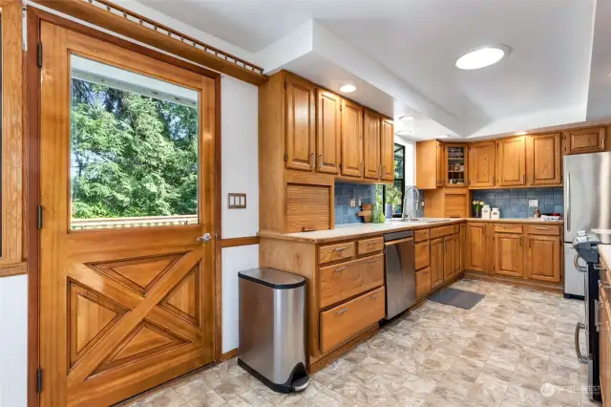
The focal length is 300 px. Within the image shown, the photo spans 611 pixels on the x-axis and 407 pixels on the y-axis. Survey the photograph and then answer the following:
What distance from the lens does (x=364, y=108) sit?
3.18 meters

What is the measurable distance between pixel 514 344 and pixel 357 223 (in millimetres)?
1854

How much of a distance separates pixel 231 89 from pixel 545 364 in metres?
3.14

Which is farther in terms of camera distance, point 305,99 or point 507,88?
point 507,88

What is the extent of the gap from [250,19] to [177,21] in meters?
0.51

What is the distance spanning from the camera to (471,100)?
12.0ft

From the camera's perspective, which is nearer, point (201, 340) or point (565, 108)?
point (201, 340)

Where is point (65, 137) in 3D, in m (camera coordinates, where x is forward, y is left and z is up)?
(1.62, 1.32, 0.36)

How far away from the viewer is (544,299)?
12.0 ft

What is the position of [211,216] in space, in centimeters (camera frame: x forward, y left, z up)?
(222, 71, -10)

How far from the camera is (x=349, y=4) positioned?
1.91 metres

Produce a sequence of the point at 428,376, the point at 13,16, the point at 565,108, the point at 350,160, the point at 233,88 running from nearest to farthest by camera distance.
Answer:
the point at 13,16, the point at 428,376, the point at 233,88, the point at 350,160, the point at 565,108

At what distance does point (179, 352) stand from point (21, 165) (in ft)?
4.75

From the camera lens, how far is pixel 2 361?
1428 mm

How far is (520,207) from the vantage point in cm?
475

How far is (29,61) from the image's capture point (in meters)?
1.50

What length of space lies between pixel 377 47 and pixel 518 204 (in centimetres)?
392

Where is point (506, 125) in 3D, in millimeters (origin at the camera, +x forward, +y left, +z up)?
(4363, -2970, 1150)

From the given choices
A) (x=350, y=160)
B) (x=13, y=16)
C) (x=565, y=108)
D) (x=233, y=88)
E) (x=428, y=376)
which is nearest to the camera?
(x=13, y=16)

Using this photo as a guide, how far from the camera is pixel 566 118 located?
12.6 feet

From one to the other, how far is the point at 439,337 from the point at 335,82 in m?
2.42

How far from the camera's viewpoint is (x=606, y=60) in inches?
87.1
